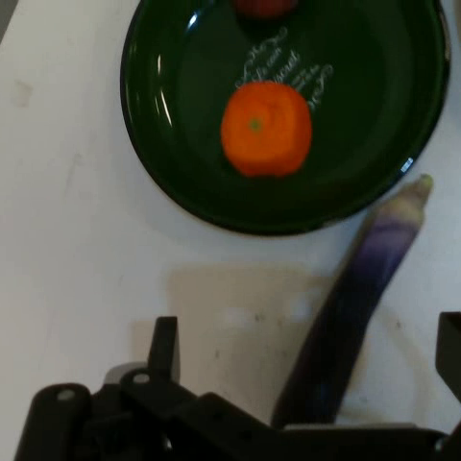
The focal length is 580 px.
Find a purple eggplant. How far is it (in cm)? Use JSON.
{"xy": [361, 289], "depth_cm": 37.7}
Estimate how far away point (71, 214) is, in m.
0.47
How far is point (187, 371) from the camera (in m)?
0.44
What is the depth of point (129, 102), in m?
0.43
